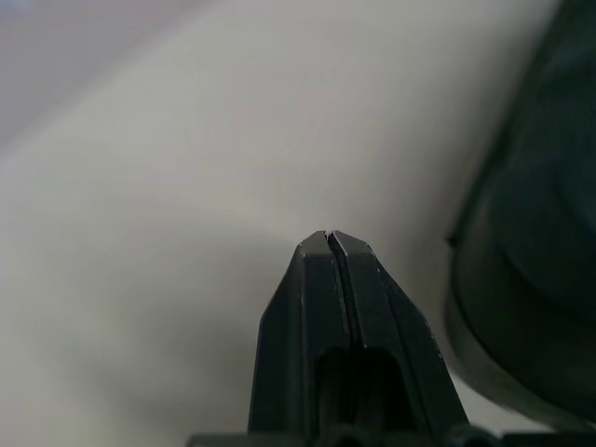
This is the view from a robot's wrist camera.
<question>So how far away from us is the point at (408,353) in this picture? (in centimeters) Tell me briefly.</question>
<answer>The point at (408,353) sits about 6.1 cm away.</answer>
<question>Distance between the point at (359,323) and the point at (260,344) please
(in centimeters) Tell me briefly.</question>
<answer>Roughly 1.7 cm in a straight line.</answer>
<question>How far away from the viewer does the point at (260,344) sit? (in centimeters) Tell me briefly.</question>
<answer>It's roughly 6.3 cm from the lens.</answer>
